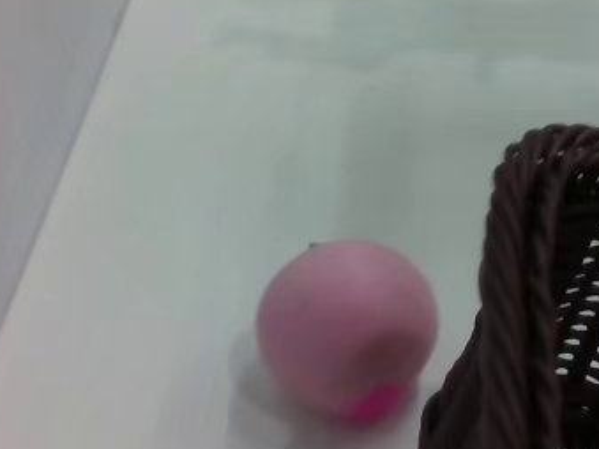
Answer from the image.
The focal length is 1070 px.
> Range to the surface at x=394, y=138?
Roughly 51.2 centimetres from the viewpoint.
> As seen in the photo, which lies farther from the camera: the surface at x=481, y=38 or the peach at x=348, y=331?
Farther: the surface at x=481, y=38
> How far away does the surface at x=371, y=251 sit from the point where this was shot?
38.3 centimetres.
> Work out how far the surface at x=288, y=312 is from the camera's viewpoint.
Roughly 37.4 centimetres.
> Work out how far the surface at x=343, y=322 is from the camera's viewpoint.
Around 36.6 centimetres.
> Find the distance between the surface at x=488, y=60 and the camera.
That's 55.2 centimetres.
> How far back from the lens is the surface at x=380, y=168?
That's 49.8 centimetres.
